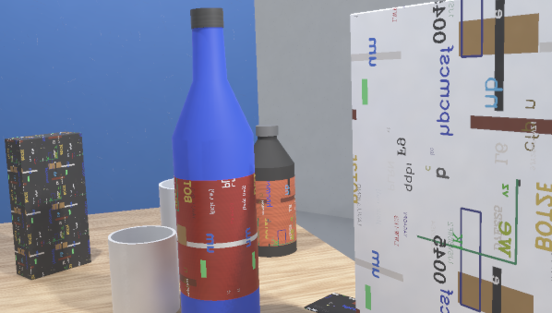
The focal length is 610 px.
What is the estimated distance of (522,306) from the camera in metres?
0.38

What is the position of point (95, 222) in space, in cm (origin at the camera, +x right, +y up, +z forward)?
(-30.2, -11.1, 100.8)

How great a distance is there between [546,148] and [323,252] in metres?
0.49

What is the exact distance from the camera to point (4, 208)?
1022mm

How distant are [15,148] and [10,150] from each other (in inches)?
0.50

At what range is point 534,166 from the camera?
0.36 meters

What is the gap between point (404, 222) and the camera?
454 millimetres

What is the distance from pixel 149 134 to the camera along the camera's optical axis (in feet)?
3.57

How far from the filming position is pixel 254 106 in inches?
45.09

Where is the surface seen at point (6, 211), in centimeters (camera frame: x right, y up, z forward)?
(-46.1, -9.5, 102.4)

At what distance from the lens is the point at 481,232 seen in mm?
399

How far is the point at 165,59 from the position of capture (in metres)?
1.08

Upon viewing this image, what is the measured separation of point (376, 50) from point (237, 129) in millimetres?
148

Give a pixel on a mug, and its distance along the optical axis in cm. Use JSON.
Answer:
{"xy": [144, 273], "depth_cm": 59.8}

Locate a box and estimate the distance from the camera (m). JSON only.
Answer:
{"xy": [48, 203], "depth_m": 0.743}

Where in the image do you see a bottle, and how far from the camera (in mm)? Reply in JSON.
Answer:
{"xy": [274, 195], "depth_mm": 790}
